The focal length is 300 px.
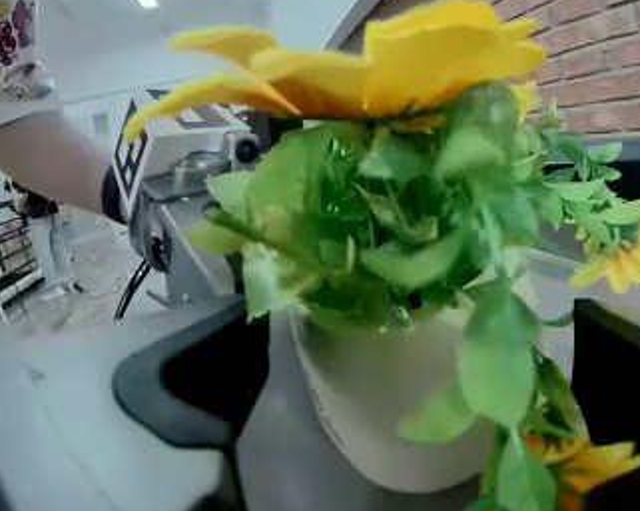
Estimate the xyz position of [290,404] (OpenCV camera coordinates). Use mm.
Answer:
(-20, 86, 182)

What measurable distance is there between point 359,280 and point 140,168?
163 mm

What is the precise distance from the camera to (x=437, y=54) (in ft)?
0.21

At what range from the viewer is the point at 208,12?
3069 millimetres

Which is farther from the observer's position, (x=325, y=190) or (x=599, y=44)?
(x=599, y=44)

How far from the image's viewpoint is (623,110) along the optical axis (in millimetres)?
304

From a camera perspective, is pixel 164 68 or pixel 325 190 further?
pixel 164 68

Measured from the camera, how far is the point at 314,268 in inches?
3.83

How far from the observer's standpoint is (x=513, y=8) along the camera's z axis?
412 mm

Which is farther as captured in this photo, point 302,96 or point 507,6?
point 507,6

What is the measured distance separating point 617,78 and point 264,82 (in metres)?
0.60

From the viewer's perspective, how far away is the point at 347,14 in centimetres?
98.3

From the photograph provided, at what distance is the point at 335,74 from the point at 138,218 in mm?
172

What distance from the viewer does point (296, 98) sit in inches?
3.33

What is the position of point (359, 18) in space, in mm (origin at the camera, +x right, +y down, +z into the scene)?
(115, -998, 1032)

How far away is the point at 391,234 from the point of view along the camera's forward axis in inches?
3.49

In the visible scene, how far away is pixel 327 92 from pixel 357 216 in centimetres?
3.8
